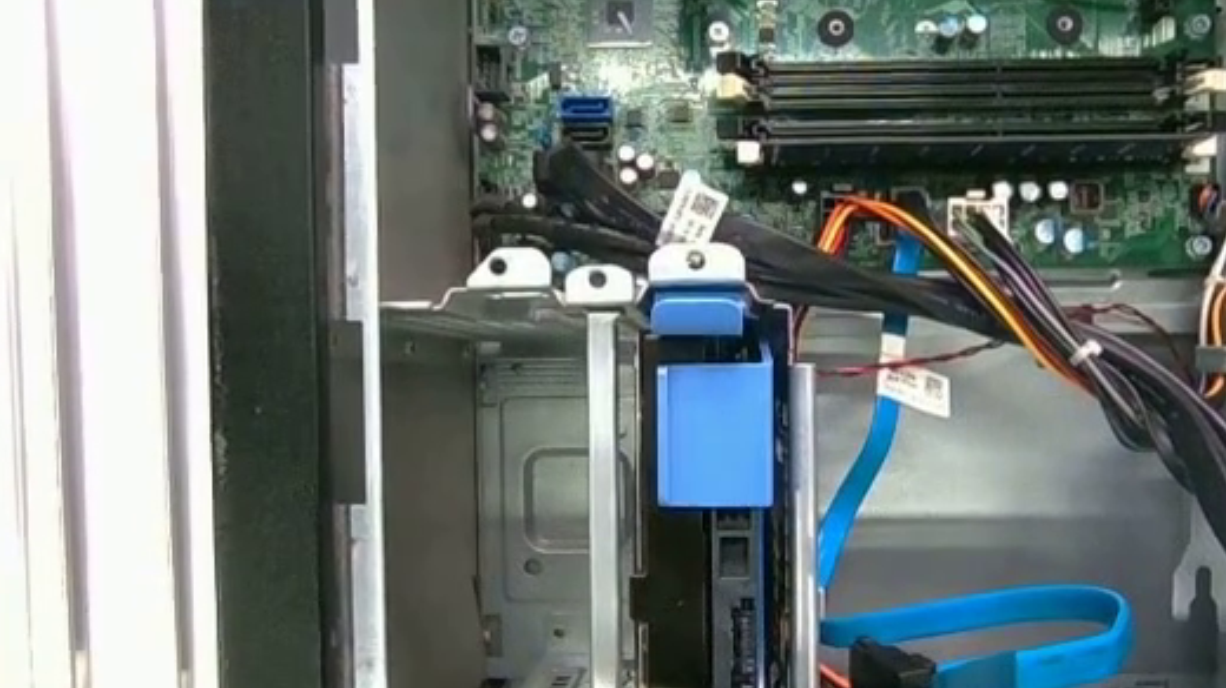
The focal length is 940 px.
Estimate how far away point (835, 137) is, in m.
0.293
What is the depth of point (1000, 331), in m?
0.262
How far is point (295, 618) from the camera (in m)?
0.157
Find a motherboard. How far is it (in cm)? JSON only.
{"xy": [793, 10], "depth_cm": 30.9}
